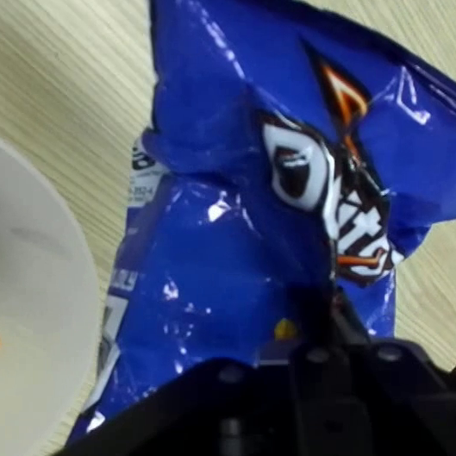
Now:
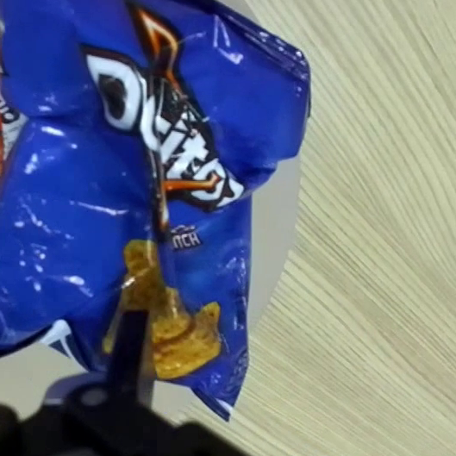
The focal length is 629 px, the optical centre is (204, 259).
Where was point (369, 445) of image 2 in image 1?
out of view
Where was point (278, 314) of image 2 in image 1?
hidden
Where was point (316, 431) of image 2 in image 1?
hidden
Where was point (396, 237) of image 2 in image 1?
hidden
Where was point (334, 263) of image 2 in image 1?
hidden
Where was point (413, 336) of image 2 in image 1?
hidden
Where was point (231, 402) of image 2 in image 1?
out of view
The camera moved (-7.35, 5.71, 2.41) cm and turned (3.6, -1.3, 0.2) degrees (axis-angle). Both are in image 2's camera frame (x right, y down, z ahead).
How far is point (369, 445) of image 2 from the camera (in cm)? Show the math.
Same point in image 1: out of view, so can't triangulate
Estimated depth ≈ 47.8 cm
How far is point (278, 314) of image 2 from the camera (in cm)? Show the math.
Same point in image 1: hidden, so can't triangulate
Estimated depth ≈ 38.5 cm
